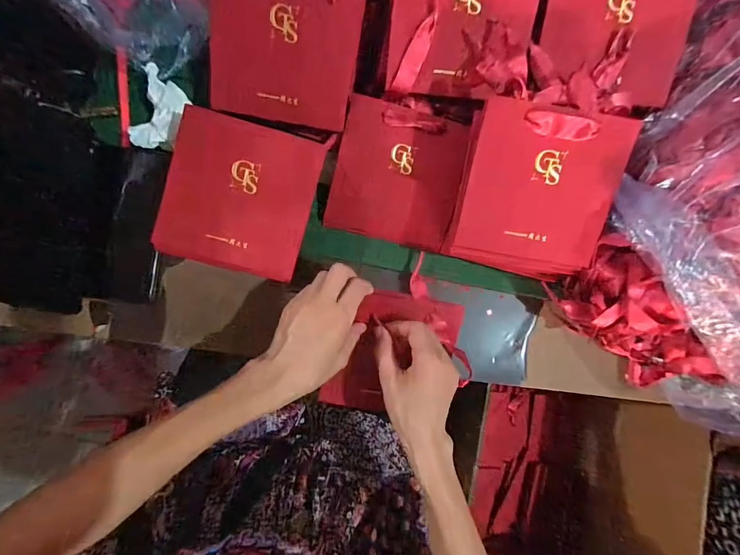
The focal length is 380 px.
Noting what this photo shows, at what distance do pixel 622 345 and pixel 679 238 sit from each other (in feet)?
0.553

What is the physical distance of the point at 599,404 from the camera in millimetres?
771

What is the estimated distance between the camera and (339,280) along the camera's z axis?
0.359 metres

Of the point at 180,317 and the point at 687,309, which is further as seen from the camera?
the point at 180,317

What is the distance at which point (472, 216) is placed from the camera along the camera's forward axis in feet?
1.318

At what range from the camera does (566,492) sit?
0.801 m

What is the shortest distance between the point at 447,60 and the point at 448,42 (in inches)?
0.63

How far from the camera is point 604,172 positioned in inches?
13.73

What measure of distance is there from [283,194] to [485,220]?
0.212 meters

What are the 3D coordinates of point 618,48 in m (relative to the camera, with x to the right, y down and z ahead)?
(0.247, -0.227, 0.373)

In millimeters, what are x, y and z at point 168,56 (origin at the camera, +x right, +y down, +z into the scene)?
(-214, -234, 398)

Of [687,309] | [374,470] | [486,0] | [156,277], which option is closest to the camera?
[687,309]

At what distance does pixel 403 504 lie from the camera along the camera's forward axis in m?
0.491

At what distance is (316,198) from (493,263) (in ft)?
0.693

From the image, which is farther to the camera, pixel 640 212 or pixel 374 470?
pixel 374 470

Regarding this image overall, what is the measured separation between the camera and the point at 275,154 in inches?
14.68

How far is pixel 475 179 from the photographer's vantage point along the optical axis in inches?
15.03

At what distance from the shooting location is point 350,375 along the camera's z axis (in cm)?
43.4

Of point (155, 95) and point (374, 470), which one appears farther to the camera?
point (374, 470)

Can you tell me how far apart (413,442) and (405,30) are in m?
0.395

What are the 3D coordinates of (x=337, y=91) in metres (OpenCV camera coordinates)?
(-0.034, -0.194, 0.392)

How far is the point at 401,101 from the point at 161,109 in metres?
0.253

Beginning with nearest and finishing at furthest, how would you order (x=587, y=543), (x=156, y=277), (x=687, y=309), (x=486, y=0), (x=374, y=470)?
(x=687, y=309), (x=486, y=0), (x=156, y=277), (x=374, y=470), (x=587, y=543)
